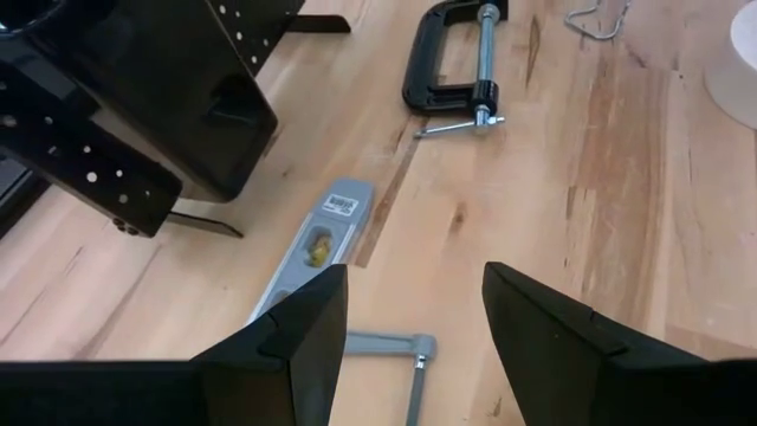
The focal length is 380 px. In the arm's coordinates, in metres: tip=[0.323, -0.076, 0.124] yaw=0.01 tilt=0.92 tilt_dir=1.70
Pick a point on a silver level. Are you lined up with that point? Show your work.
Silver level: at (309, 251)
Spot straight below the gripper: (438, 372)
Offset right in the picture ≈ -0.083 m
Offset up in the picture ≈ 0.082 m
Picture right, in the arm's axes = (cos(yaw), sin(yaw)) = (cos(0.01), sin(0.01)) = (1.000, 0.010)
Picture up, in the arm's axes = (-sin(yaw), cos(yaw)) = (-0.010, 1.000)
Move = offset right · picture right + offset up · picture up = -0.083 · (1.000, 0.010) + 0.082 · (-0.010, 1.000) = (-0.084, 0.081) m
Goal = tip + move = (0.323, -0.076) + (-0.084, 0.081) = (0.239, 0.005) m
Distance to move = √((-0.084)² + 0.081²) = 0.117 m
Lined up (within 0.02 m)? 0.117 ≥ 0.02, so no
